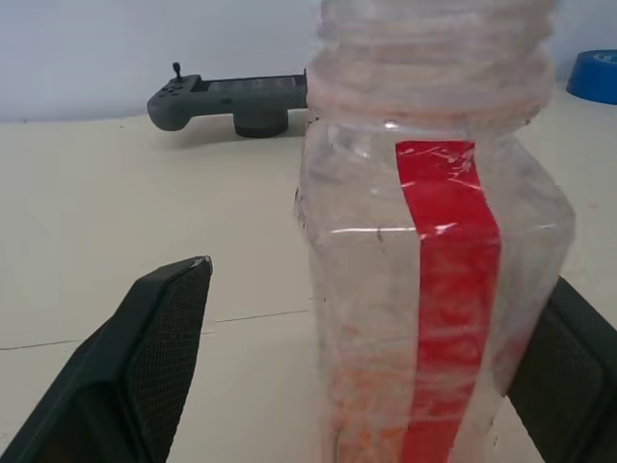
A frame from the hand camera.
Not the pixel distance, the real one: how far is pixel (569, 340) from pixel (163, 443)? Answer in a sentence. Measured point to point, pixel (569, 340) and pixel (163, 443) are 7.5 centimetres apart.
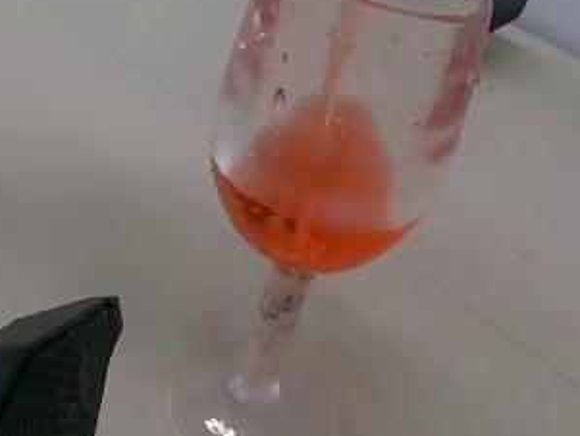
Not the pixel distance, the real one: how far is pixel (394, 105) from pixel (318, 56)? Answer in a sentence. Measured point to point, pixel (394, 105) and pixel (318, 56) are 2.3 centimetres apart.
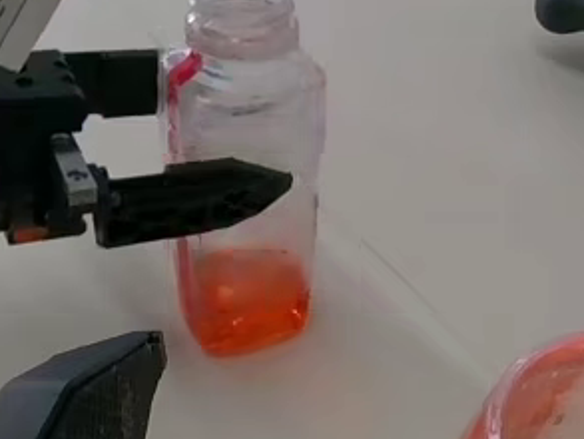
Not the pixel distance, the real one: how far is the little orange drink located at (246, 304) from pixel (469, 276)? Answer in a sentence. Measured point to point, the little orange drink located at (246, 304) and pixel (469, 276) are 13.2 centimetres apart.
